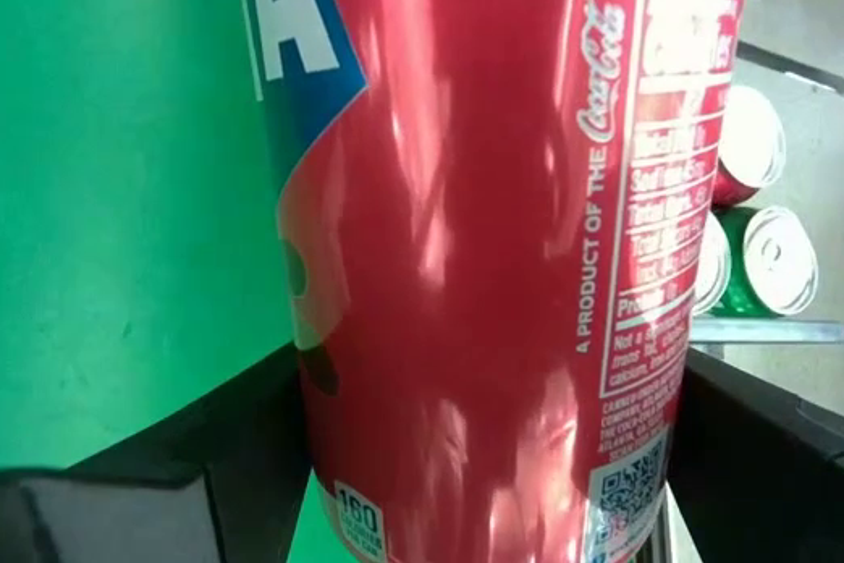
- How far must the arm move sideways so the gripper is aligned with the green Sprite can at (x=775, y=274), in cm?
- From here, 15.7 cm to the right.
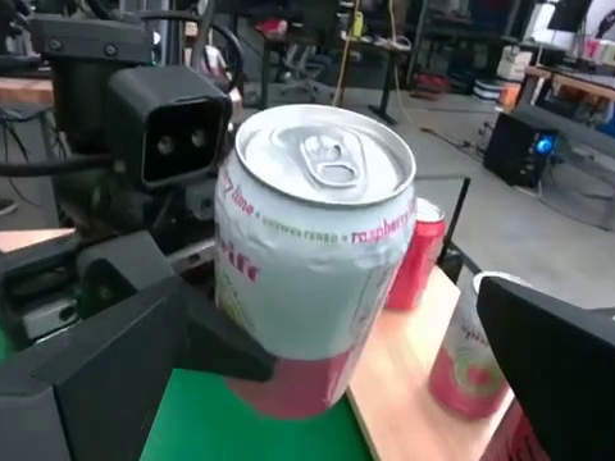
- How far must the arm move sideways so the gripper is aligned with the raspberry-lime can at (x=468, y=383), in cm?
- From here, 12.7 cm to the right.
